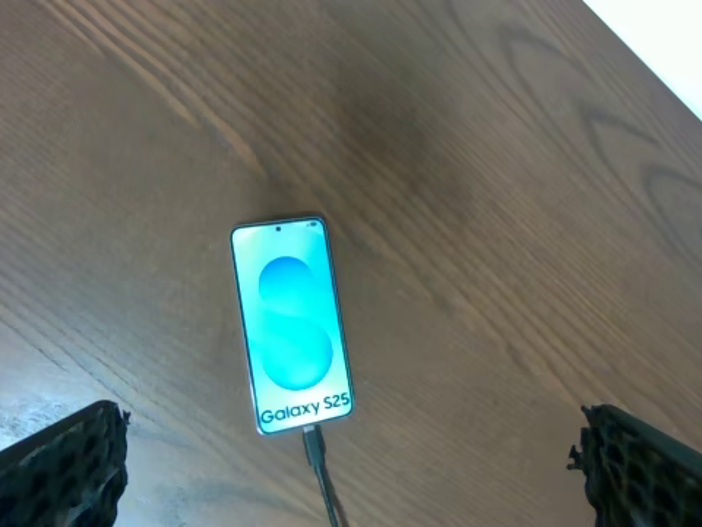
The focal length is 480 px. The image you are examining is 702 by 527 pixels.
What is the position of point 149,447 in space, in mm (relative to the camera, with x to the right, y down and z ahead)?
(-131, 119, 308)

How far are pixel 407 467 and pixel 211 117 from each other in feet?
0.98

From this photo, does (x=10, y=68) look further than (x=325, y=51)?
No

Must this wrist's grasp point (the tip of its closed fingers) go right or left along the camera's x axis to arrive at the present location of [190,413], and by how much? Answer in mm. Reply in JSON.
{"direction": "left", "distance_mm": 107}

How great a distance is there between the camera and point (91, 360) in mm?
301

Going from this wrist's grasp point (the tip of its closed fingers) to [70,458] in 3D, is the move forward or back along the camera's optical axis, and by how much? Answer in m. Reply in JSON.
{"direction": "back", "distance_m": 0.019}

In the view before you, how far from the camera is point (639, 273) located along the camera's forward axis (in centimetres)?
45.8

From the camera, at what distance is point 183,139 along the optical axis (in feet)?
1.09

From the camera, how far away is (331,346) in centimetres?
34.3

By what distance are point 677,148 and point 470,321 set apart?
0.31 m

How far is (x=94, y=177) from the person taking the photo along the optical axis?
0.31m

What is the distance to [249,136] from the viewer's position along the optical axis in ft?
1.14

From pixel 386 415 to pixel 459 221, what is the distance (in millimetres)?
167

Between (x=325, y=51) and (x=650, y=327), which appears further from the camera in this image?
(x=650, y=327)

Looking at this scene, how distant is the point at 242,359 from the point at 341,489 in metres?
0.12

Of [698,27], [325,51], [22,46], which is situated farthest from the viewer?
[698,27]

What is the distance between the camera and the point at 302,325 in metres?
0.34

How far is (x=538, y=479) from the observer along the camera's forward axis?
399 millimetres

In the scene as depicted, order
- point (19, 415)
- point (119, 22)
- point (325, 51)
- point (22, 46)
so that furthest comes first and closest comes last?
point (325, 51)
point (119, 22)
point (22, 46)
point (19, 415)

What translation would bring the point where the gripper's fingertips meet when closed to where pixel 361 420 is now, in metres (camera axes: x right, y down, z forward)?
(0.009, 0.084, 0.260)

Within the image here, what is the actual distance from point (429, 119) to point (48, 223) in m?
0.29

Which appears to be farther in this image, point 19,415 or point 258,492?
point 258,492

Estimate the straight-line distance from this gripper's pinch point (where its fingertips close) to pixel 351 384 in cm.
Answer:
26.2

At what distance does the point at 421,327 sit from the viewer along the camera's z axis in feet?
1.24

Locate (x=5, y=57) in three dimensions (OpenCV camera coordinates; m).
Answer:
(-0.222, -0.132, 0.302)

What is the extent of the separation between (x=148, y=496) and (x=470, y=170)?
343 millimetres

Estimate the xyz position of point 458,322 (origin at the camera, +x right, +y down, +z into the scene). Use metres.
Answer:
(0.088, 0.048, 0.388)
